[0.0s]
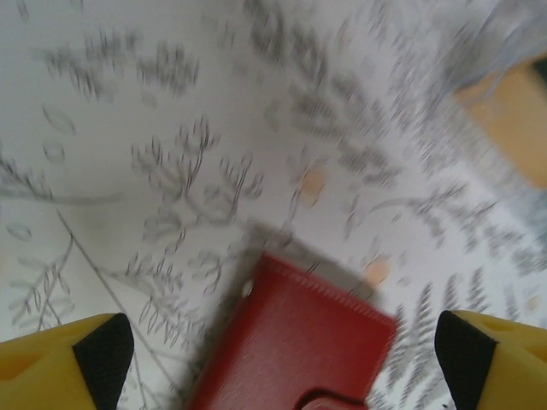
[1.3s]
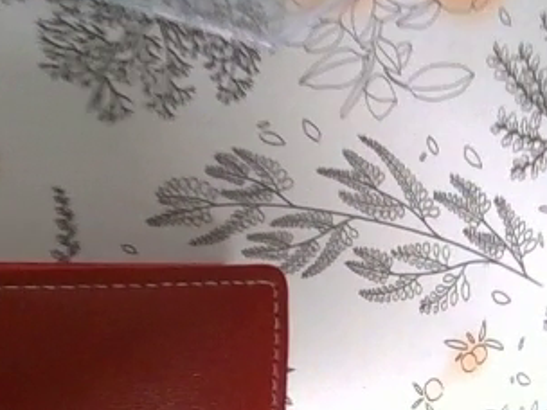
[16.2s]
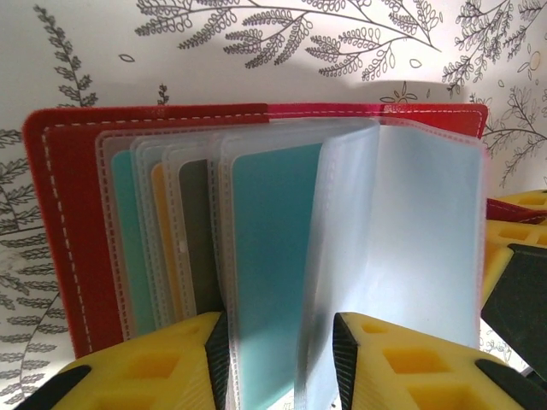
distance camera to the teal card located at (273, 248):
9 centimetres
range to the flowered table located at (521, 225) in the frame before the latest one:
19 centimetres
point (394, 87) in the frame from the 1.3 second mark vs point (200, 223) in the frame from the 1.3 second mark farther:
Point (394, 87) in the frame from the 1.3 second mark
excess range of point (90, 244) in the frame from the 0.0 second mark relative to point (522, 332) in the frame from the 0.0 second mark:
5 centimetres
